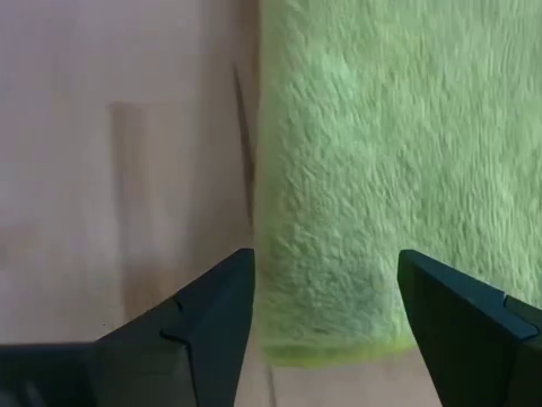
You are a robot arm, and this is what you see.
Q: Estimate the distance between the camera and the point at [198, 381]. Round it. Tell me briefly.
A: That's 6cm.
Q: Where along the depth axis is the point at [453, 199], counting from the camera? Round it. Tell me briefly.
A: Depth: 13cm.
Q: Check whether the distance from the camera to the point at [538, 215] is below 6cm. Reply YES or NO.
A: NO
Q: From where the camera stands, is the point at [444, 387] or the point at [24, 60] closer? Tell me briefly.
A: Looks like the point at [444, 387].
